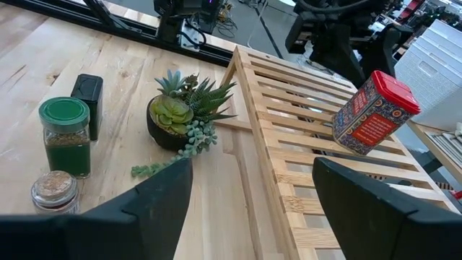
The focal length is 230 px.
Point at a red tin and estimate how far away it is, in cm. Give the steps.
Position in the image: (375, 111)
Endpoints: (352, 97), (393, 133)
Size in the image = sqrt((393 - 352)^2 + (133 - 97)^2) = 55 px
True size: about 5.8 cm
Distance = focal length * true size / size in the image = 230 * 5.8 / 55 = 24.3 cm
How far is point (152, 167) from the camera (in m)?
0.348
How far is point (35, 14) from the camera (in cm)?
50.7
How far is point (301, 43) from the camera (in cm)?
32.5
